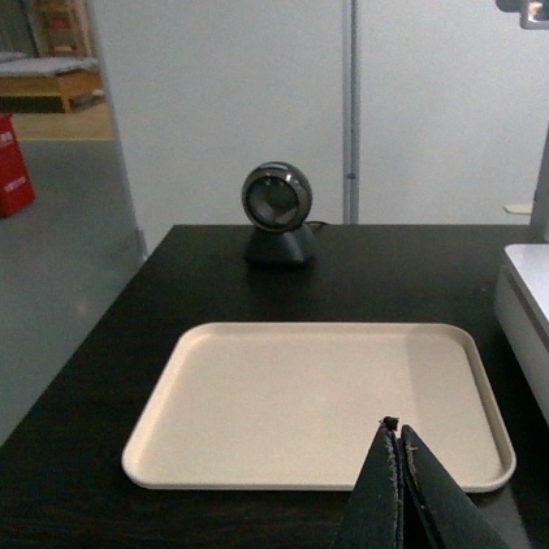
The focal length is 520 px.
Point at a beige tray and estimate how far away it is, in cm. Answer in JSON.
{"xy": [260, 406], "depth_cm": 47.0}
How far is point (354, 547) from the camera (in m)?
0.068
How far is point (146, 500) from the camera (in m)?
0.384
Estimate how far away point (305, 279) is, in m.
0.681
